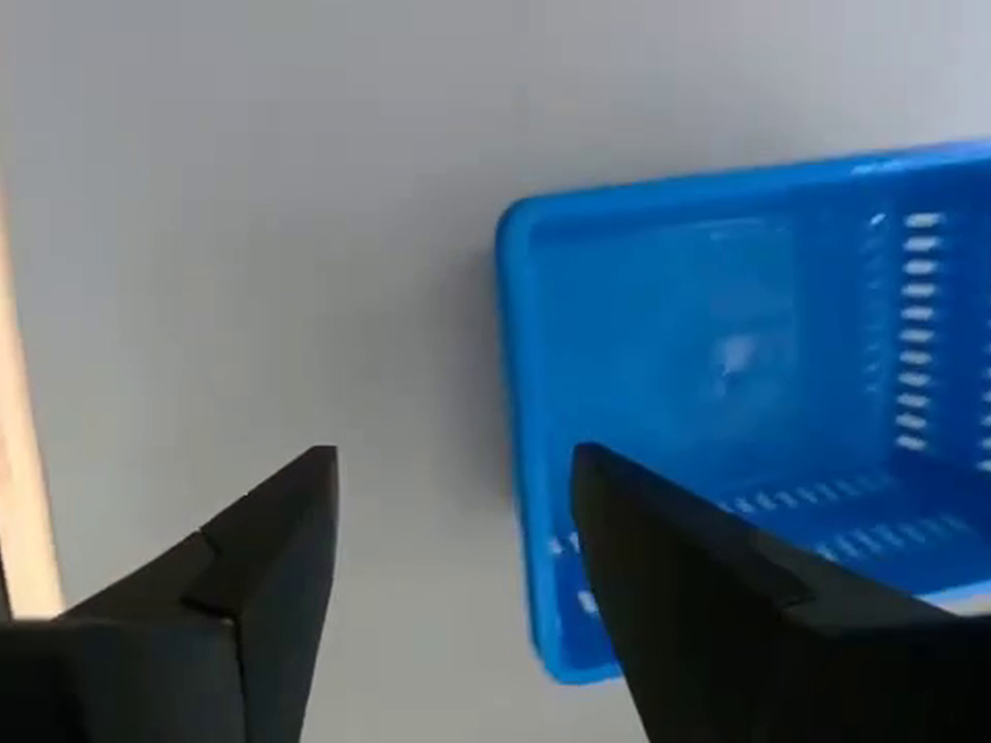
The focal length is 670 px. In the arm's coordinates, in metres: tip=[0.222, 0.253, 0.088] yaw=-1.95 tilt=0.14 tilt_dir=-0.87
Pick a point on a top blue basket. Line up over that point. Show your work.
Top blue basket: at (791, 327)
Where the gripper would land: (423, 354)
Error right in the picture: about 0.116 m
Error up in the picture: about 0.008 m
Picture right, in the arm's axes = (cos(yaw), sin(yaw)) = (cos(-1.95), sin(-1.95)) = (-0.370, -0.929)
Picture up, in the arm's axes = (-sin(yaw), cos(yaw)) = (0.929, -0.370)
Move = error right * picture right + error up * picture up = 0.116 * (-0.370, -0.929) + 0.008 * (0.929, -0.370) = (-0.035, -0.111) m
New position = tip + move = (0.222, 0.253) + (-0.035, -0.111) = (0.187, 0.142) m
Length of the move = sqrt((-0.035)^2 + (-0.111)^2) = 0.116 m
Lined up to begin with (within 0.02 m)? 0.116 >= 0.02, so no
